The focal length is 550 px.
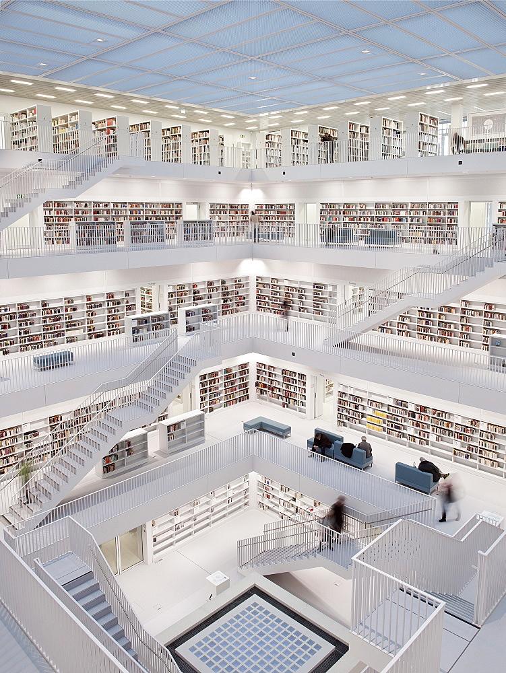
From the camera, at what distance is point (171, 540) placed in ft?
44.7

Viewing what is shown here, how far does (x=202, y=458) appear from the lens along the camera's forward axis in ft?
43.7

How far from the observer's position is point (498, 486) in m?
13.3

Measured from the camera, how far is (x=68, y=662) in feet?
17.7

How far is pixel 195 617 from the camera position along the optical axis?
11.1m

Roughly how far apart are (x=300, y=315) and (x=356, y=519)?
339 inches

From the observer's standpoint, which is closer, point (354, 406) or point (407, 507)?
point (407, 507)

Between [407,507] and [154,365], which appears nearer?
[407,507]

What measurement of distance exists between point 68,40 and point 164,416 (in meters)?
10.3

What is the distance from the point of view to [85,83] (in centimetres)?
1437

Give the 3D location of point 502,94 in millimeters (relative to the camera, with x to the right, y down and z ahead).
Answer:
(6964, -6766, 15445)

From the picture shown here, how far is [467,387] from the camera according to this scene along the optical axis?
1213 centimetres

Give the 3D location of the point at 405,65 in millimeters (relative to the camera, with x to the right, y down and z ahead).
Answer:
(3548, -6292, 12828)

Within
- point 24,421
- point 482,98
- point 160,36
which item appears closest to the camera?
point 160,36

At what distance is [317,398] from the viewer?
57.0 ft

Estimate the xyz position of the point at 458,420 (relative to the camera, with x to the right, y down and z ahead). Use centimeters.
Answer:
(525, 216, 1412)

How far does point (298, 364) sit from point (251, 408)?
224cm

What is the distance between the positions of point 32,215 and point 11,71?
3459mm

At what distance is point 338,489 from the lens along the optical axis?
12406mm

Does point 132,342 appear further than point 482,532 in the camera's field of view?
Yes

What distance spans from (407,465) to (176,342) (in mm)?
6315

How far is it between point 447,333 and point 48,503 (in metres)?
11.0

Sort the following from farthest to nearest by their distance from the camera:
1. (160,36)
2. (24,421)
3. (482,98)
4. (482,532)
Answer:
(482,98)
(24,421)
(160,36)
(482,532)
